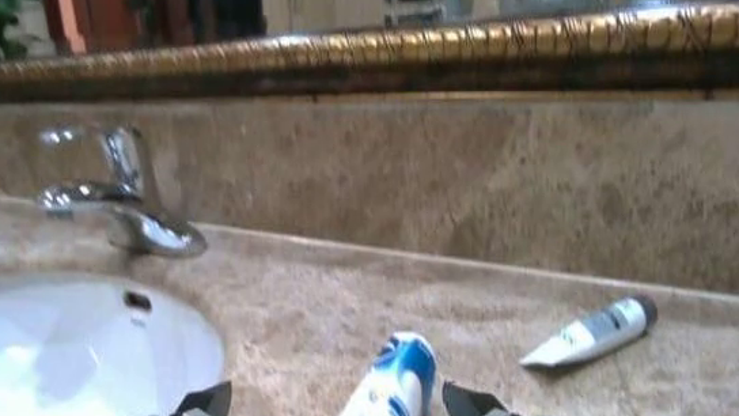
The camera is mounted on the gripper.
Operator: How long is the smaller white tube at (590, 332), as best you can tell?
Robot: Roughly 4.3 inches.
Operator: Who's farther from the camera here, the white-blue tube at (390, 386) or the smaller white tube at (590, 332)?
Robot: The smaller white tube is the more distant one.
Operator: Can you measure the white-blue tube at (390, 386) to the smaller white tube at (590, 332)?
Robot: It comes to 6.7 inches.
